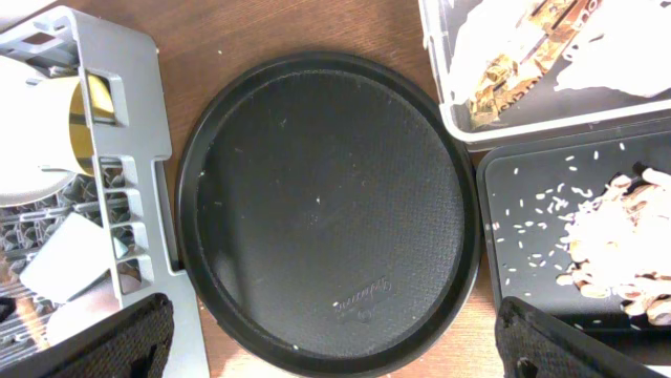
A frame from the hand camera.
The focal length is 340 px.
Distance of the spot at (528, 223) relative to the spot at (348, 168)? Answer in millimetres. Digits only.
183
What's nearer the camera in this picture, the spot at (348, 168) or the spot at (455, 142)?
spot at (455, 142)
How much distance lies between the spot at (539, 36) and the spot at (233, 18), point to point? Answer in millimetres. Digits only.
333
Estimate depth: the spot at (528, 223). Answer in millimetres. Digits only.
316
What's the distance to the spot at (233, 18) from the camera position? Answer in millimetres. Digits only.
414
